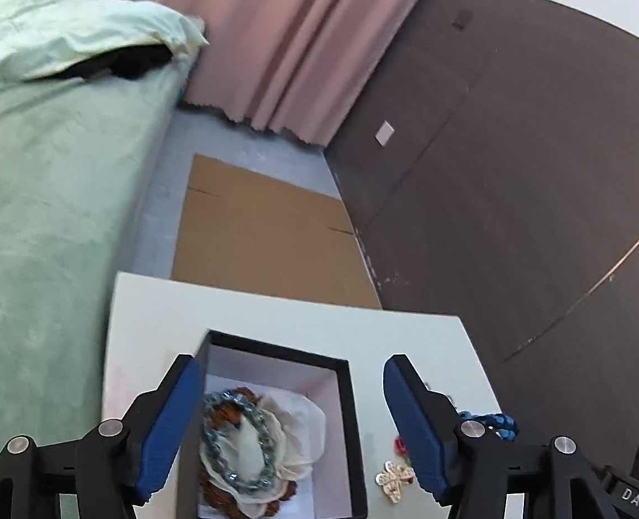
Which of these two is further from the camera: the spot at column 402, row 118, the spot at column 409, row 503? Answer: The spot at column 402, row 118.
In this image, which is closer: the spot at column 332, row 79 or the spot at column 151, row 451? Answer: The spot at column 151, row 451.
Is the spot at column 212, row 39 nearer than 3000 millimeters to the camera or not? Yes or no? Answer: Yes.
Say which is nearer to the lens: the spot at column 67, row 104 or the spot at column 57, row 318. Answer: The spot at column 57, row 318.
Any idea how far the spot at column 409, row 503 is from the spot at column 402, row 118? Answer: ~1299 millimeters.
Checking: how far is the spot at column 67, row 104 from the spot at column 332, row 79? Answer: ~1304 millimeters.
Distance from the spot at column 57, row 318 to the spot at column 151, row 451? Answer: ~199 millimeters.
